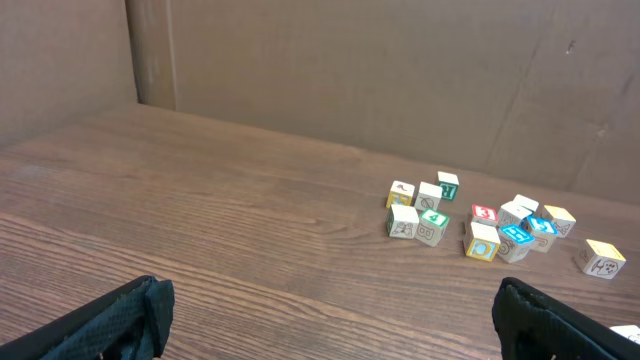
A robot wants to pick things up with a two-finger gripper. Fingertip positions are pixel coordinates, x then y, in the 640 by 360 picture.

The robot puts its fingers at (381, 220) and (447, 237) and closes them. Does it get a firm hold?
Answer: Yes

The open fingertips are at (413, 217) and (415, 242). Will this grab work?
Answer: Yes

